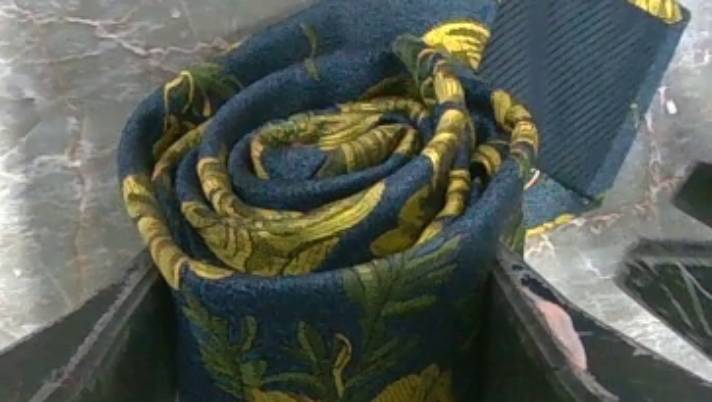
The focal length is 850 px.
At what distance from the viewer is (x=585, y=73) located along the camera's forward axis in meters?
0.191

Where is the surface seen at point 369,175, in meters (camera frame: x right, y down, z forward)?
(0.002, -0.004, 0.128)

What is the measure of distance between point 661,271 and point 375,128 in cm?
7.8

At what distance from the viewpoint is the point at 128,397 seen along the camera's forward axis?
10.7 centimetres

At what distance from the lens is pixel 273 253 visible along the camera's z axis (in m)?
0.120

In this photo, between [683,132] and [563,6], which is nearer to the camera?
[563,6]

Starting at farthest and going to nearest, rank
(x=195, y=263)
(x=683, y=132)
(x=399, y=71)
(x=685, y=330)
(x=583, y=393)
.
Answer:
(x=683, y=132)
(x=685, y=330)
(x=399, y=71)
(x=195, y=263)
(x=583, y=393)

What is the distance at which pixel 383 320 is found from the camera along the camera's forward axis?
0.114 meters

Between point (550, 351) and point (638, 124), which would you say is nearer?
point (550, 351)

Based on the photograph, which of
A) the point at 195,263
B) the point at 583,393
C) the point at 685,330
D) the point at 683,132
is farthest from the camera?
the point at 683,132

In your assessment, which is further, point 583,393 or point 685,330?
point 685,330

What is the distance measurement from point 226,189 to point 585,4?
101 mm

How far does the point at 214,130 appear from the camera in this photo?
140 mm

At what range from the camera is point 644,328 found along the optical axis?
0.726 ft

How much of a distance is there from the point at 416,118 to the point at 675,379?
0.064 m

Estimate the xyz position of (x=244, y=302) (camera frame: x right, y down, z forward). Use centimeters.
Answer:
(-1.5, 1.3, 11.0)

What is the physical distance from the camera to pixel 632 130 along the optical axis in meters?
0.197

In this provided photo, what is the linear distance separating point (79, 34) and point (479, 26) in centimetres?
8.4

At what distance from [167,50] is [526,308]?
9.6 cm

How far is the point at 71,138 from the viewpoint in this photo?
0.168m

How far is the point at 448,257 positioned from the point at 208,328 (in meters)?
0.034

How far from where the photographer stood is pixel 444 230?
0.118m

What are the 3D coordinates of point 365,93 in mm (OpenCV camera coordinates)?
(2, -19, 152)
